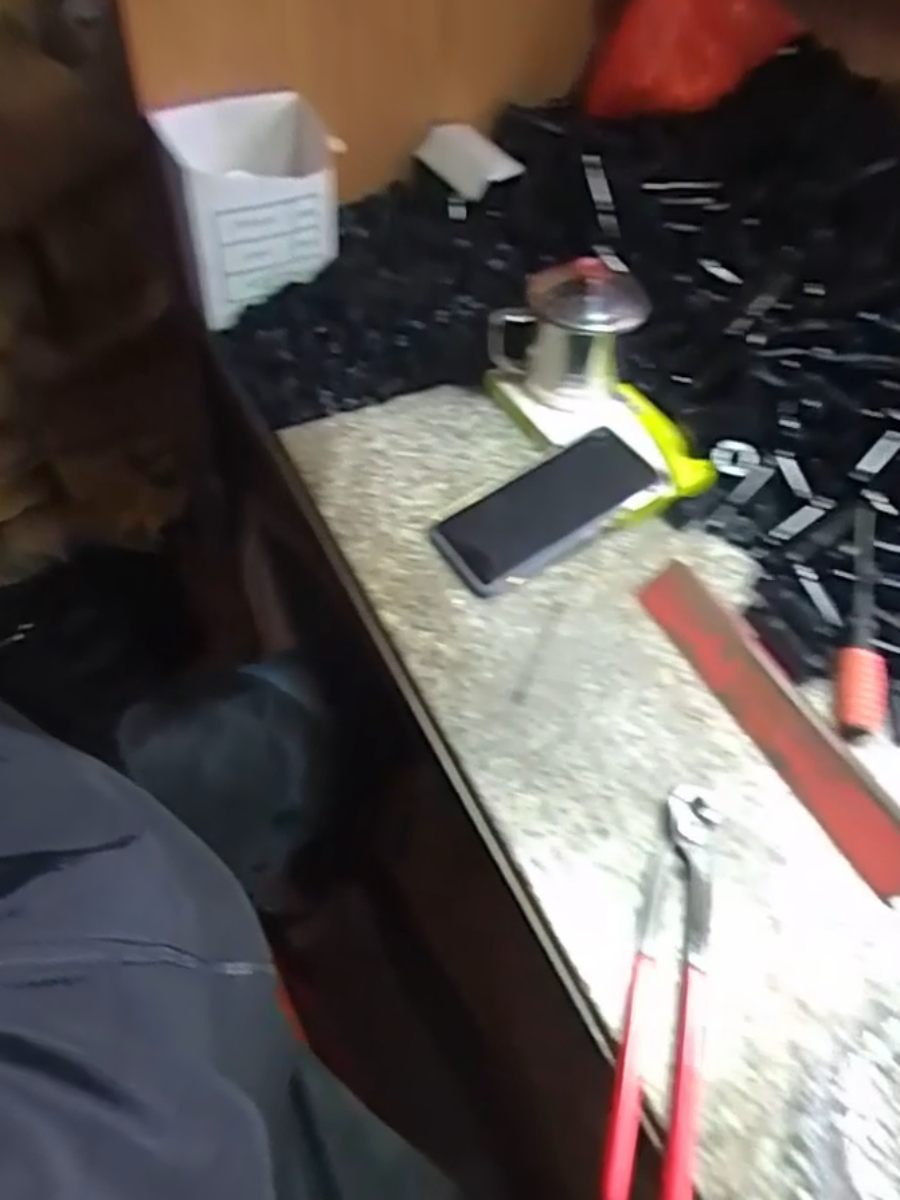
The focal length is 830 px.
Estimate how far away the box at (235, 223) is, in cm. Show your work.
Edges: (163, 109), (225, 330)
Real size parallel to the image plane: about 18.5 cm
Size in the image = sqrt((225 - 163)^2 + (330 - 109)^2) = 230 px
Distance = focal length * real size / size in the image = 830 * 18.5 / 230 = 66.8 cm
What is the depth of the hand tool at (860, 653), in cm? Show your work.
Edges: (861, 501), (860, 740)
Real size parallel to the image plane: about 15.5 cm
Size in the image = sqrt((861 - 860)^2 + (740 - 501)^2) = 239 px
Distance = focal length * real size / size in the image = 830 * 15.5 / 239 = 53.8 cm
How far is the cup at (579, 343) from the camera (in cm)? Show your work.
Edges: (489, 318), (648, 317)
Real size parallel to the image plane: about 12.3 cm
Size in the image = sqrt((648 - 489)^2 + (318 - 317)^2) = 159 px
Distance = focal length * real size / size in the image = 830 * 12.3 / 159 = 64.2 cm
